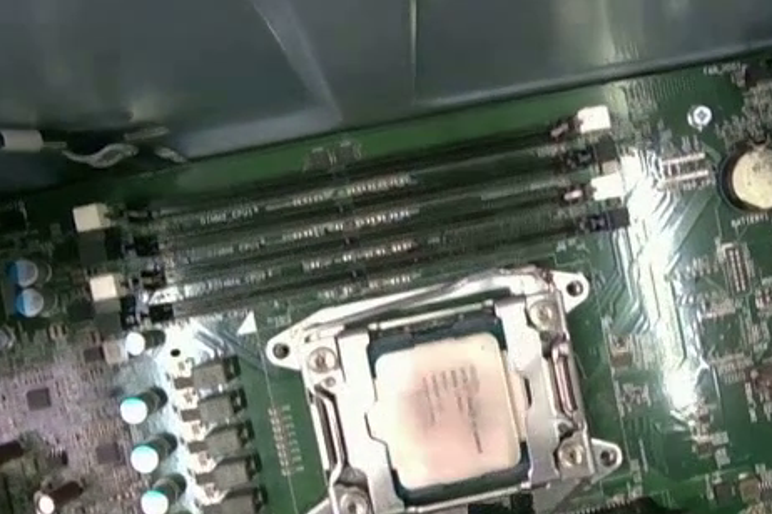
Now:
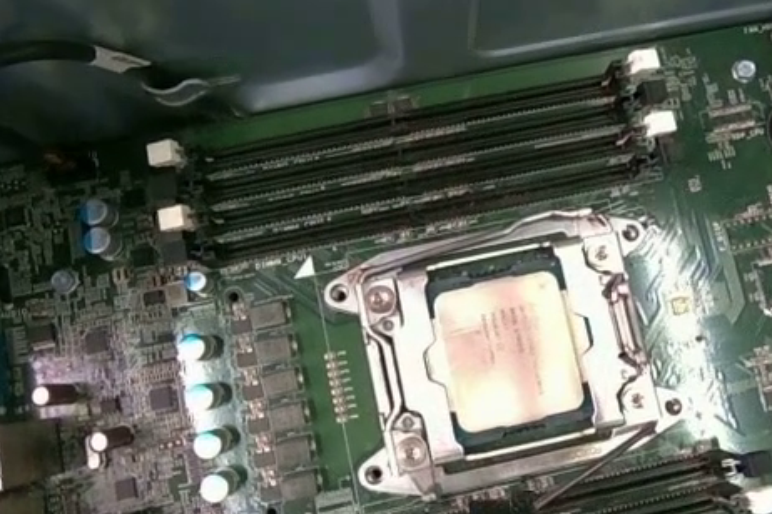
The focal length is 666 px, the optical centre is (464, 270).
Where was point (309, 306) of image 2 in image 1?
[252, 362]
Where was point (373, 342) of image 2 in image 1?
[316, 401]
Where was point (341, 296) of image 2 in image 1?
[284, 352]
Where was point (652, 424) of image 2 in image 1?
[587, 478]
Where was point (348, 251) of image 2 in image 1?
[290, 306]
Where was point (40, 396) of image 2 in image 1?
out of view
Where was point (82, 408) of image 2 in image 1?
[29, 462]
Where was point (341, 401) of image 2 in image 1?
[286, 454]
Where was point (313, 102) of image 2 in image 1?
[250, 148]
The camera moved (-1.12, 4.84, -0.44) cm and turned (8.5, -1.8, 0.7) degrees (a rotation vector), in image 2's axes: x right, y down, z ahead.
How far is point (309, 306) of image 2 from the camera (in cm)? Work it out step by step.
In image 1: (252, 362)
Lens distortion: small
With the camera's turn undone = (252, 362) rotated by (-8.5, 1.8, -0.7) degrees = (270, 467)
Parallax in y = 467 - 306 = 161 px
Pixels from centre = 467 - 270 = 197 px
Depth = (focal length * move down - pixels from centre * move ahead) / parallax = (666 * 4.84 - 197 * (-0.44)) / 161 = (3223.44 - (-86.68)) / 161 = 3310.12 / 161 = 20.6 cm
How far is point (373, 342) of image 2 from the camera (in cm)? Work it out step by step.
In image 1: (316, 401)
Lens distortion: small
With the camera's turn undone = (316, 401) rotated by (-8.5, 1.8, -0.7) degrees = (334, 508)
Parallax in y = 508 - 342 = 166 px
Pixels from centre = 508 - 270 = 238 px
Depth = (focal length * move down - pixels from centre * move ahead) / parallax = (666 * 4.84 - 238 * (-0.44)) / 166 = (3223.44 - (-104.72)) / 166 = 3328.16 / 166 = 20.0 cm
